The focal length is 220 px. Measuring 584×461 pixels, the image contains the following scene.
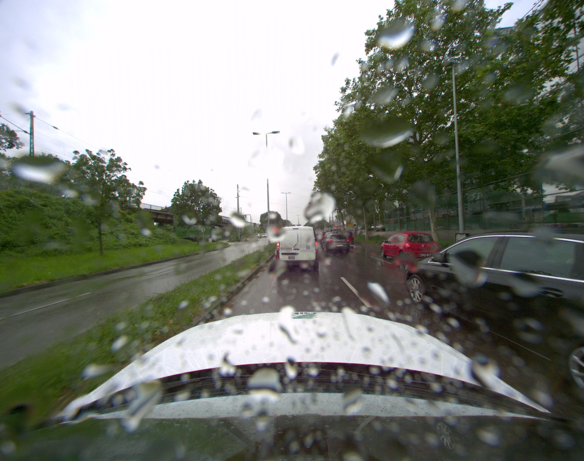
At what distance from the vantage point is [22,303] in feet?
25.6

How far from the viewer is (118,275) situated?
12.1 m

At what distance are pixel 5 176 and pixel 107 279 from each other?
75577 millimetres

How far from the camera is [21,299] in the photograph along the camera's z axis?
7.74 meters

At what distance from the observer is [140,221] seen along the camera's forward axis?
101 ft

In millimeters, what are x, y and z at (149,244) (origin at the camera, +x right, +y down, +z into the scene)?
(-15797, 1622, 23565)

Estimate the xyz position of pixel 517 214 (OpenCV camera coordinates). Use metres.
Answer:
(18.76, -1.21, 18.53)

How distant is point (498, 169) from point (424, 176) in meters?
3.69

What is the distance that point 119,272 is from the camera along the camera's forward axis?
1136cm

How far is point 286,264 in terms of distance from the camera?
8418mm

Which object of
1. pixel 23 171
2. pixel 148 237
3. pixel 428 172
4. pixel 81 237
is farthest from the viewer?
pixel 23 171

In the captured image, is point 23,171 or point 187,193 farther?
point 23,171

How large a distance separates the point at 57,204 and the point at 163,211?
23.8m

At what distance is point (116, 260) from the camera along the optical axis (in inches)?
485

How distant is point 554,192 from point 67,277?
1150 inches

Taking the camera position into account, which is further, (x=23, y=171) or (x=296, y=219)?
(x=23, y=171)

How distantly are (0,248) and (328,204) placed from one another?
43764 millimetres

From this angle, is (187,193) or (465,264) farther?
(187,193)

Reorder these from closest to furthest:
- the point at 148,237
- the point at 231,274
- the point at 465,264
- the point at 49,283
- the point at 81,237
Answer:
1. the point at 465,264
2. the point at 231,274
3. the point at 49,283
4. the point at 81,237
5. the point at 148,237

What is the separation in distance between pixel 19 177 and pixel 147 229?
49762 millimetres

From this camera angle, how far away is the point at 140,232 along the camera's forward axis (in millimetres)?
27056

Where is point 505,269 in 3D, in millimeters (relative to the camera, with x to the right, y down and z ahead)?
(2472, 473, 2584)

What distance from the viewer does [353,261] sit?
40.6 m
